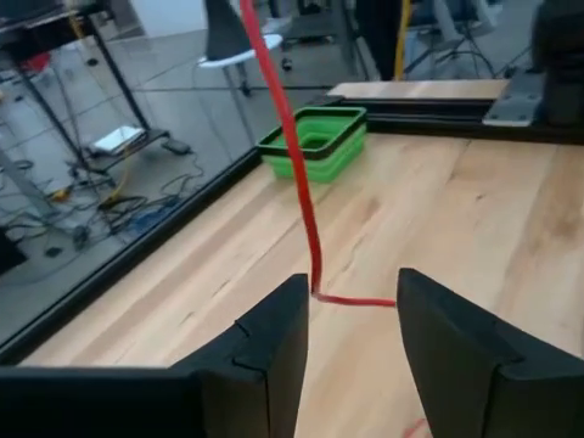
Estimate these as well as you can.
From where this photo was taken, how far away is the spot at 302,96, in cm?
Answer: Around 296.6 centimetres
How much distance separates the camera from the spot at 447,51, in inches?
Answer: Around 87.9 inches
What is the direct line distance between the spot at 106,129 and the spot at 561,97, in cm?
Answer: Around 320.4 centimetres
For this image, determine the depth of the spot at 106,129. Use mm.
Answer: Around 3068 millimetres
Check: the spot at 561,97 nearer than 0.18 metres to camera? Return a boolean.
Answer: False
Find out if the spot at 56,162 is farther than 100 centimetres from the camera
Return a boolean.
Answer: True
